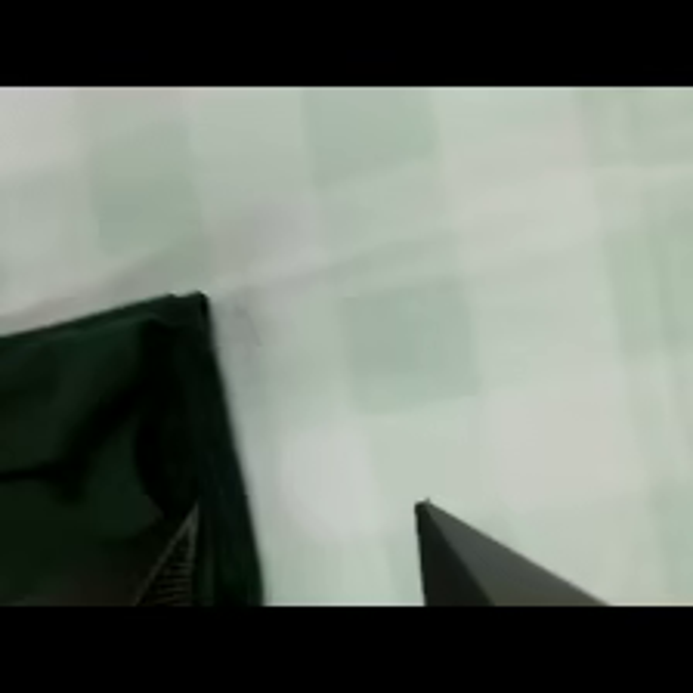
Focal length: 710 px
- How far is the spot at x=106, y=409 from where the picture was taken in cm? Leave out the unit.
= 25.0
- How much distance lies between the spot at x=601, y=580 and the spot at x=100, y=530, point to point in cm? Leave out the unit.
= 17.1
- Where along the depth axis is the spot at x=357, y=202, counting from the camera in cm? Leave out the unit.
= 23.0
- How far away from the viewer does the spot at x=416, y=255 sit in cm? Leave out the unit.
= 22.6
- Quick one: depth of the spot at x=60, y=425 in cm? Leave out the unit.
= 25.6
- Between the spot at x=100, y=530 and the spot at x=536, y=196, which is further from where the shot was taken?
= spot at x=100, y=530
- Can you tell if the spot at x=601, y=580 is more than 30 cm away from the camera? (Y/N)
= N
